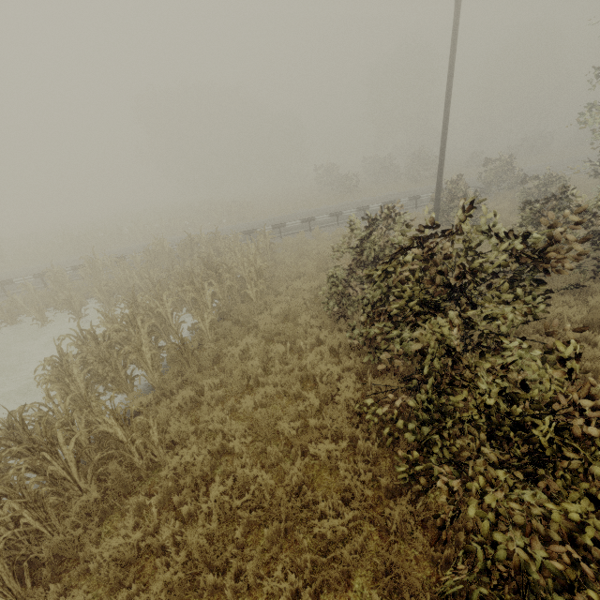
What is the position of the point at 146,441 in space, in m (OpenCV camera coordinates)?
(-2.73, 2.51, 5.34)

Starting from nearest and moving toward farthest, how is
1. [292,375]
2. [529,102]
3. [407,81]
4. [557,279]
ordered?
1. [292,375]
2. [557,279]
3. [407,81]
4. [529,102]

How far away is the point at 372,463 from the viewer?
513cm

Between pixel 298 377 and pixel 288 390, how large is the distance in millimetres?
711

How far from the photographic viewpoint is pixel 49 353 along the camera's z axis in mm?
11875

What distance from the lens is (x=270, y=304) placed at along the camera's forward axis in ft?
35.5

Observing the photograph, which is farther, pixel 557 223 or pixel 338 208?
pixel 338 208

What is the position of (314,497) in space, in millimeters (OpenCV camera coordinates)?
(228, 3096, 4707)

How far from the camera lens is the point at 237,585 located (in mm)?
3773

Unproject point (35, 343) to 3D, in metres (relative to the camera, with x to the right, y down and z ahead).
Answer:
(-11.41, 1.88, 12.92)

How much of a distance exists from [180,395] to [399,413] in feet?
15.2

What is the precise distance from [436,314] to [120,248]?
85.3 ft

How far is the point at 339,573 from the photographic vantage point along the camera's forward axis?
380 centimetres

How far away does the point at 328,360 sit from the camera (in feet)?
24.3

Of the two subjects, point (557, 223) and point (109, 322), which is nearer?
point (557, 223)

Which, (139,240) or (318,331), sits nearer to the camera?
(318,331)

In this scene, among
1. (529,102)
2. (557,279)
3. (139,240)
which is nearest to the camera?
(557,279)

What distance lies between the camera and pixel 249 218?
2828cm
